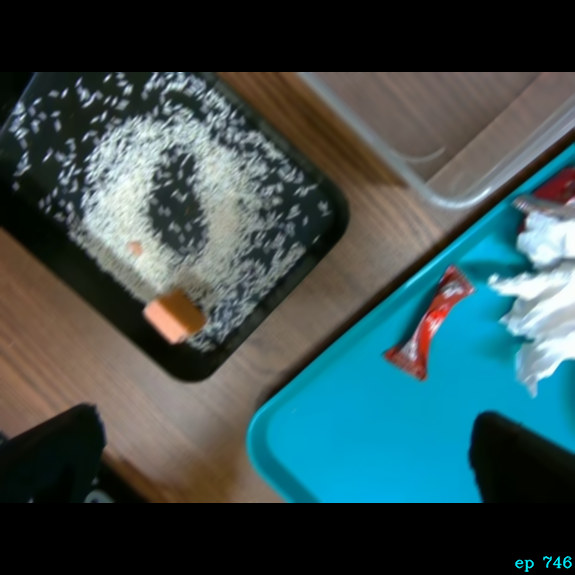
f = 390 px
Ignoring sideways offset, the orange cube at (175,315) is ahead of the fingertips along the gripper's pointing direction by 18.0cm.
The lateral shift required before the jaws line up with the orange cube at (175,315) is 8.3cm left.
